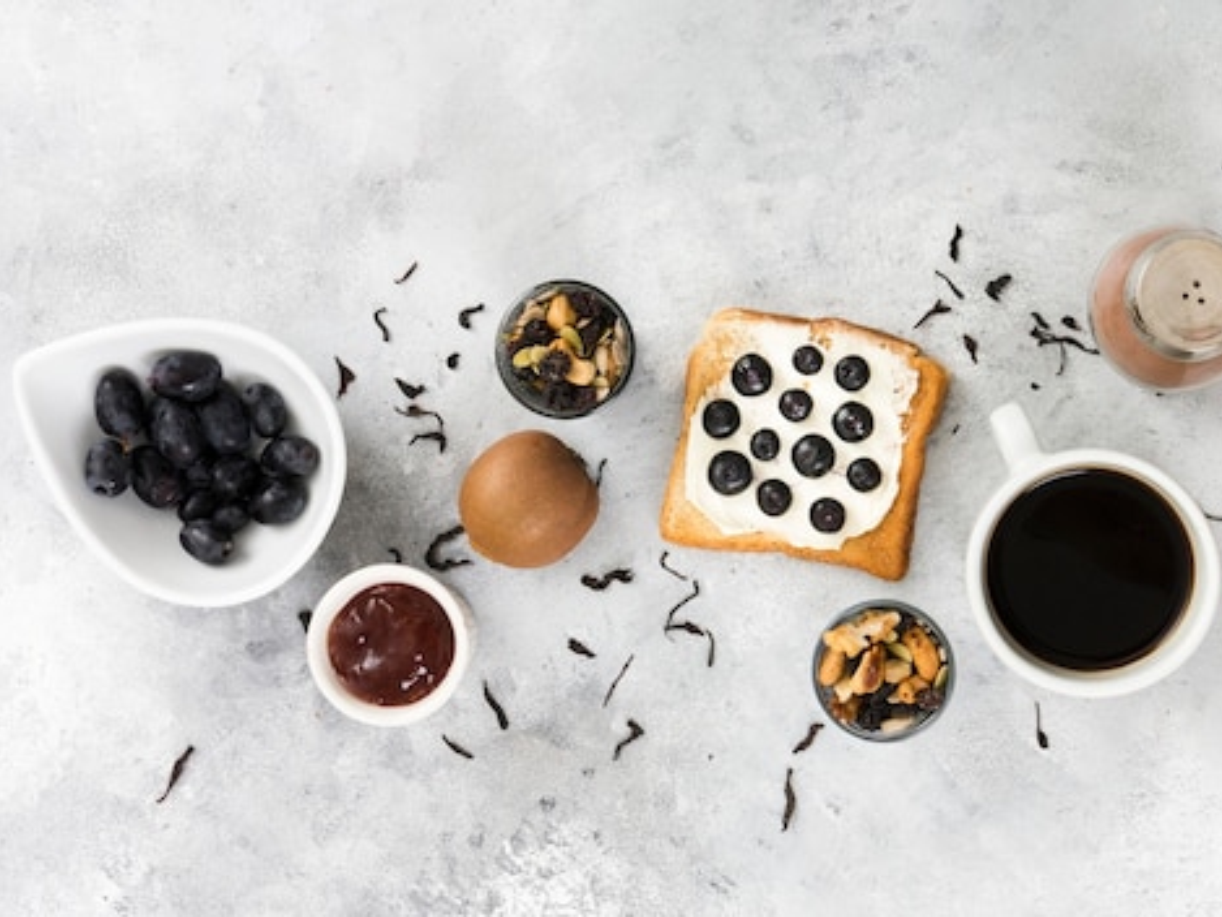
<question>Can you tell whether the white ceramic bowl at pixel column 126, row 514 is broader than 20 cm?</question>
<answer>No</answer>
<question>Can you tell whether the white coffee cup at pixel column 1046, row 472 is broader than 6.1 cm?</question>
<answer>Yes</answer>
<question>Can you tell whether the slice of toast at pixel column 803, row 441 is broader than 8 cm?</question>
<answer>Yes</answer>
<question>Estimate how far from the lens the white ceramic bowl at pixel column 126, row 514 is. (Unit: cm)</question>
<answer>83.8</answer>
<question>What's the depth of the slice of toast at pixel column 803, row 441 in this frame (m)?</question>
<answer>0.868</answer>
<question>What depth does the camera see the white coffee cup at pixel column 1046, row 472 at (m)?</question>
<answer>0.823</answer>
